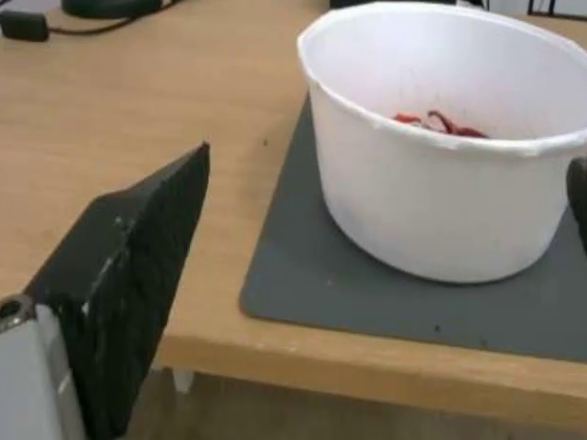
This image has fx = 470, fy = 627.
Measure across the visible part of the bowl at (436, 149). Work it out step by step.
Real span: about 22.4 cm
Edge pixels: (402, 269), (476, 9)
Span in the image = sqrt((476 - 402)^2 + (269 - 9)^2) = 270 px
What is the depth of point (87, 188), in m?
0.386
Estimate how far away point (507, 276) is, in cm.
33.1
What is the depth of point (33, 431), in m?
0.061
